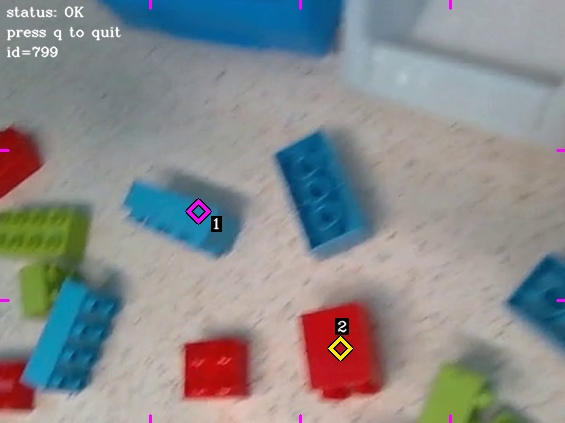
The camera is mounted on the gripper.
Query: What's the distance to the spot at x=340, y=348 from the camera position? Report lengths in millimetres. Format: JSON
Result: {"result_mm": 269}
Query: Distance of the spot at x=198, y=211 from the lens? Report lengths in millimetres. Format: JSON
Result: {"result_mm": 323}
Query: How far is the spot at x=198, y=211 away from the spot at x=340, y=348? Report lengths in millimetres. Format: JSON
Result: {"result_mm": 112}
